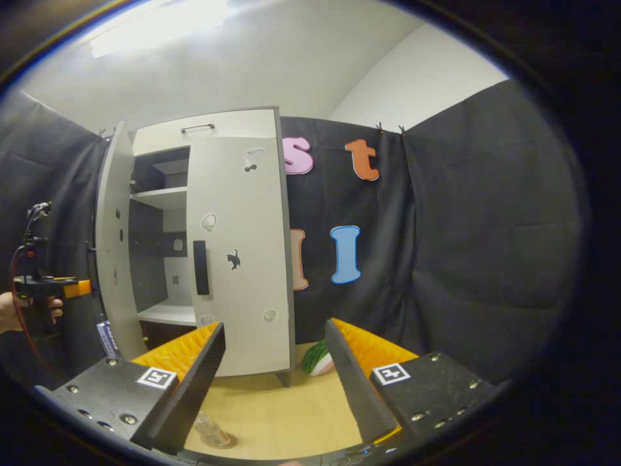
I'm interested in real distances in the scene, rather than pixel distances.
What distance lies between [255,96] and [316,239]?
2295mm

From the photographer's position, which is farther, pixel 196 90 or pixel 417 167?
pixel 196 90

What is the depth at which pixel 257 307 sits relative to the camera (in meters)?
0.513

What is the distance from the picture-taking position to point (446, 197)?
0.927 m

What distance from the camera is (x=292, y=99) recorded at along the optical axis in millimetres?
2206

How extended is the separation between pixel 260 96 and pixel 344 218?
7.280ft

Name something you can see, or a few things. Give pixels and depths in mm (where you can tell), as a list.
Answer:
- watermelon slice (317,359): 662 mm
- small clear bottle (206,427)

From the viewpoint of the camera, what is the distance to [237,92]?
1821 mm

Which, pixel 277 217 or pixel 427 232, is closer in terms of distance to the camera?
pixel 277 217

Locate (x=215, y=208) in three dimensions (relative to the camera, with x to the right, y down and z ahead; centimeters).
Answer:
(-23.2, -7.0, 47.0)

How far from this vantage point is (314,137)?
3.366ft

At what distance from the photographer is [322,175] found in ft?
3.318

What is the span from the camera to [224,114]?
563 mm

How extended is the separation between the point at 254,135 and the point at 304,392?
39.84 inches

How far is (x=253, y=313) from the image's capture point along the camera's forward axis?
1.664 feet

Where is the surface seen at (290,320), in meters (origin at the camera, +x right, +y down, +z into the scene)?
(-0.048, 0.283, 0.542)

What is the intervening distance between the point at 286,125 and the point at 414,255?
1106 millimetres

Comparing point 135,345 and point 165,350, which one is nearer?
point 165,350
